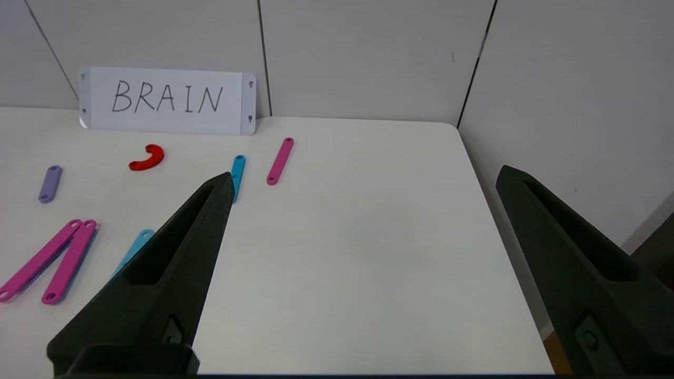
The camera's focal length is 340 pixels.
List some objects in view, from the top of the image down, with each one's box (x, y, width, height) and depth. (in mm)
- white sign: [78, 67, 178, 68]; 650 mm
- magenta plastic strip: [267, 137, 27, 48]; 570 mm
- red curved plastic piece: [128, 144, 36, 27]; 606 mm
- blue plastic strip: [231, 155, 15, 48]; 580 mm
- purple plastic strip: [38, 165, 25, 38]; 531 mm
- magenta plastic strip: [42, 220, 55, 85]; 426 mm
- magenta plastic strip: [0, 220, 82, 82]; 439 mm
- blue plastic strip: [111, 229, 44, 48]; 471 mm

